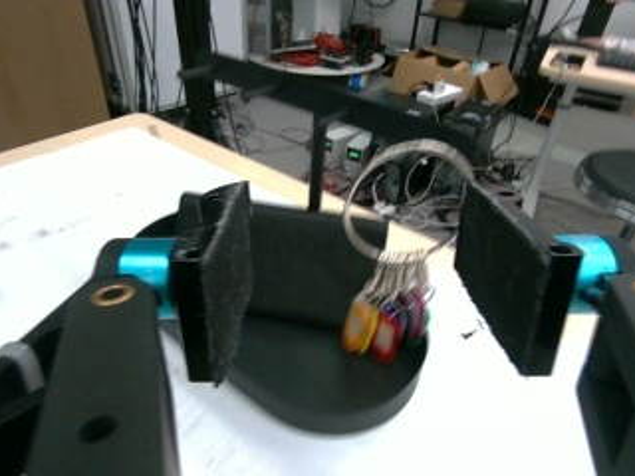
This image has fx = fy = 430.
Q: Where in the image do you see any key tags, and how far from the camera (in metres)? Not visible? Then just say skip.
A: (378, 332), 0.3 metres
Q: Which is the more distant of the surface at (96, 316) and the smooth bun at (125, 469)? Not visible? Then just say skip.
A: skip
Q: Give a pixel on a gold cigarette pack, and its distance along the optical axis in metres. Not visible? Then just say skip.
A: skip
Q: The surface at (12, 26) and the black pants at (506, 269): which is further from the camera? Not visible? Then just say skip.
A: skip
